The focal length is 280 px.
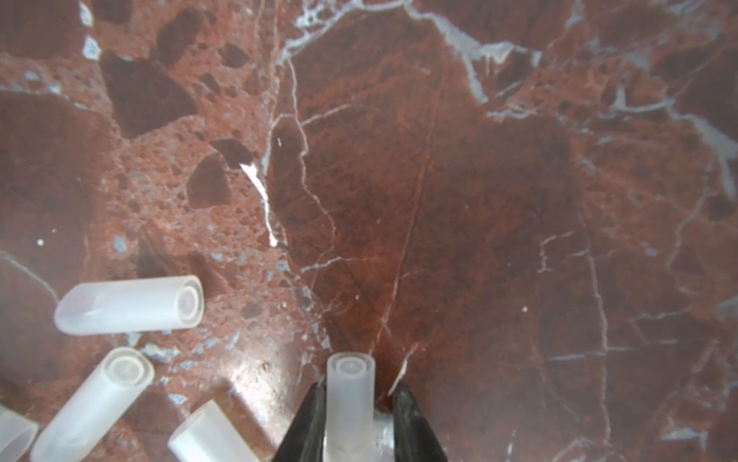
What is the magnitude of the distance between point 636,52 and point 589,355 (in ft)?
0.308

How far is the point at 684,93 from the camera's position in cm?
9.5

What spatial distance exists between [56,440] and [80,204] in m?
0.071

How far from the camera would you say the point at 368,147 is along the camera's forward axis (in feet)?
0.300

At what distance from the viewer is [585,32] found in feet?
0.302

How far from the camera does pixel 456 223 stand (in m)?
0.094

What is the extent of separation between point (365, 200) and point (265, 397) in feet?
0.241

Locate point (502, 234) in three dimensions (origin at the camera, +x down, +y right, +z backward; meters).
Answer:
(0.001, 0.044, -0.095)

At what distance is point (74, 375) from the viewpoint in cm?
9.1

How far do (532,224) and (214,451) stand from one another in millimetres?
127

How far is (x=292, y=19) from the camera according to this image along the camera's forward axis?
88mm

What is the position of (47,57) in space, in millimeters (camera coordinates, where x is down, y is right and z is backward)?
(-52, -103, -85)

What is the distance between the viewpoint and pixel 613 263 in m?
0.097

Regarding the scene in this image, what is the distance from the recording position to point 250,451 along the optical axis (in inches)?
3.69

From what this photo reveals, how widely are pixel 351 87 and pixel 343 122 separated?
11 millimetres

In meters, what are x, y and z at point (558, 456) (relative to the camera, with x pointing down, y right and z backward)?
(0.076, 0.068, -0.101)

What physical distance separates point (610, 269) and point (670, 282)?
0.021 metres

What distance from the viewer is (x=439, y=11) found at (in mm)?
90
